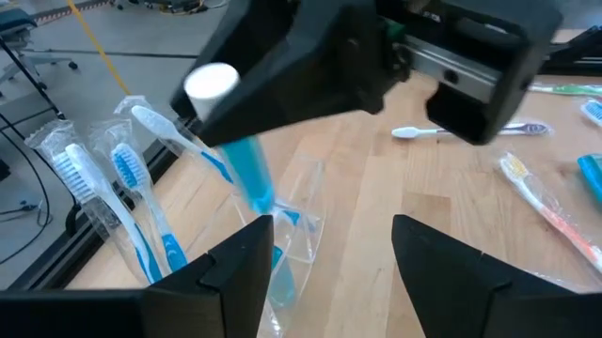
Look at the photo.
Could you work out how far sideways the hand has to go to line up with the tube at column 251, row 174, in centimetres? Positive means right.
-3.7
